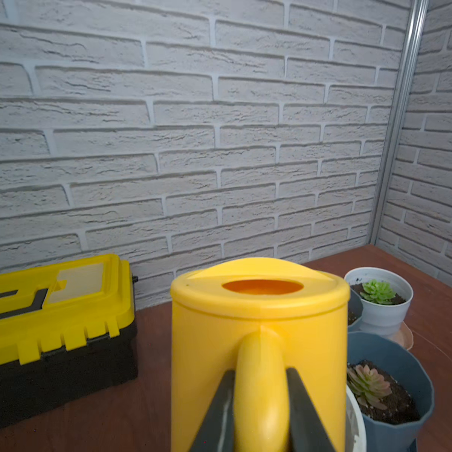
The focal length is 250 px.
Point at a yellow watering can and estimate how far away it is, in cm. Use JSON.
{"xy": [261, 311], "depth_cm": 7.7}
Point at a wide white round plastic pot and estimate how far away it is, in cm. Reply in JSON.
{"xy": [354, 416], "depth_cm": 26.9}
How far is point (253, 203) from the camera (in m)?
0.702
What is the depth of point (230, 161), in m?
0.629
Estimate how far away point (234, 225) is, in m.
0.699
